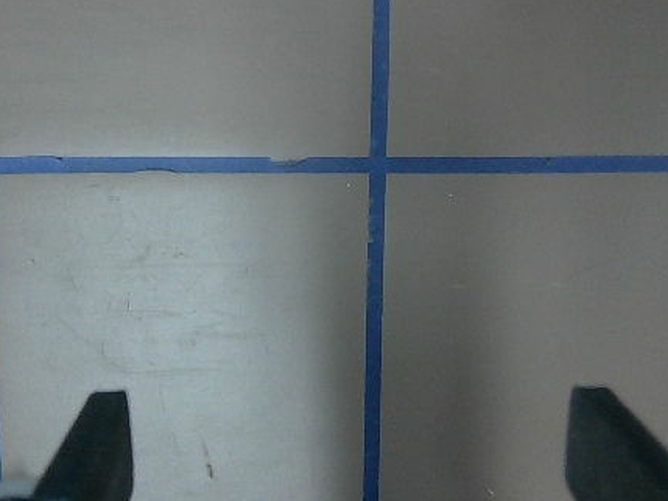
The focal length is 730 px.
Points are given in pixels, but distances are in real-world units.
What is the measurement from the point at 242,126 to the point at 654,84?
0.783ft

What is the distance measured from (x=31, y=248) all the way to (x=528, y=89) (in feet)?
1.00

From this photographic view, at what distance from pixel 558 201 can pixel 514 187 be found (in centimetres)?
2.7

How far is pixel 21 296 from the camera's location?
17.02 inches

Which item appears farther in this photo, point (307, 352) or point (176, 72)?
point (307, 352)

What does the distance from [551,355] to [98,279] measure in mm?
279

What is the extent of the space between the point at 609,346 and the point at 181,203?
27.3cm

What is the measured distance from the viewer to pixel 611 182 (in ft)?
1.43

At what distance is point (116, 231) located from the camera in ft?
1.40

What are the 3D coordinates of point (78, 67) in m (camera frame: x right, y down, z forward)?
(-0.147, -0.105, 0.409)

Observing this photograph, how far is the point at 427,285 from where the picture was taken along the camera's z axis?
0.44 meters

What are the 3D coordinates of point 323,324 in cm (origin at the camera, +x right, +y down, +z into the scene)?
(-0.7, 4.5, 44.4)

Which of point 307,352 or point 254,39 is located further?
point 307,352

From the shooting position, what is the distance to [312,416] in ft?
1.49

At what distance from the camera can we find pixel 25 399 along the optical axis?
0.44 meters

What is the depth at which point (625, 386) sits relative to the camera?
0.46 metres

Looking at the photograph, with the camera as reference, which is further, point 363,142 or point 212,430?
point 212,430

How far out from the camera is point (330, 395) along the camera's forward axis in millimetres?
453

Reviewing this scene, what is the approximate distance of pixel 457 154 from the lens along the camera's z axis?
0.43 m

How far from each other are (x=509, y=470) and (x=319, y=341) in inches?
5.75

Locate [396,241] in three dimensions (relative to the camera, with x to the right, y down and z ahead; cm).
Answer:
(3.7, -0.5, 43.6)
